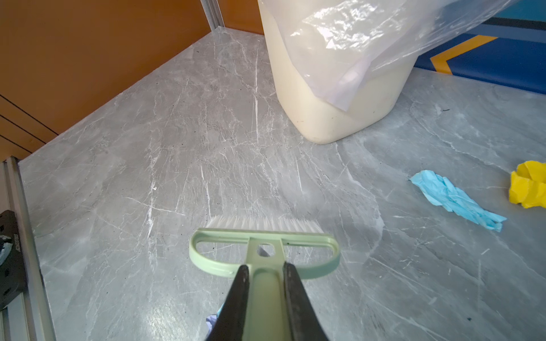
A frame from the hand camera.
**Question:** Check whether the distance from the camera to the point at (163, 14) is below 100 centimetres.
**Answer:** Yes.

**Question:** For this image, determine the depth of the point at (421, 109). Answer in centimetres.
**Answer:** Approximately 33.7 centimetres.

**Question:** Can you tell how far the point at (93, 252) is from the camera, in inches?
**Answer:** Approximately 12.1 inches.

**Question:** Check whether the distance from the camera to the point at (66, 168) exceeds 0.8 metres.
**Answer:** No.

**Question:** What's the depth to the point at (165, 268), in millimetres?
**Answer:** Approximately 271 millimetres.

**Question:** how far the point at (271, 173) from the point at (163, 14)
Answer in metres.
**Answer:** Approximately 0.649 metres.

